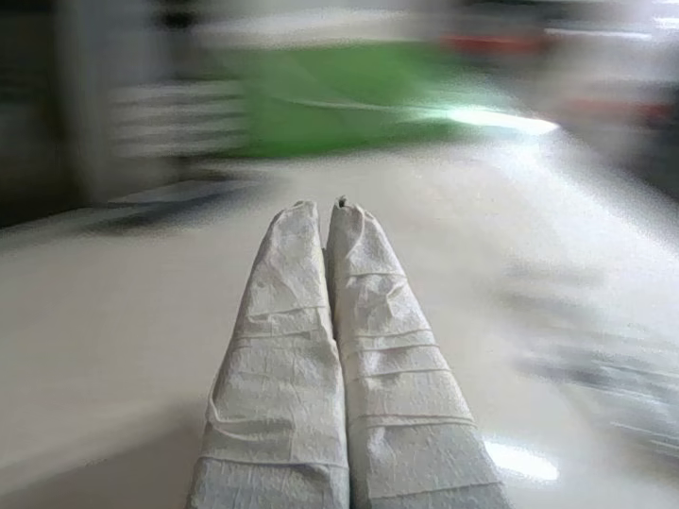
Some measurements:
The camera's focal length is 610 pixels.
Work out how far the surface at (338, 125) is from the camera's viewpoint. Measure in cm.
81.8 cm.
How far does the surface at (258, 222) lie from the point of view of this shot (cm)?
67.6 cm.
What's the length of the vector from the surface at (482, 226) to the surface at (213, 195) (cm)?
30.3 cm.
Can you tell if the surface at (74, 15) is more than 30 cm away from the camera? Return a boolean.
True
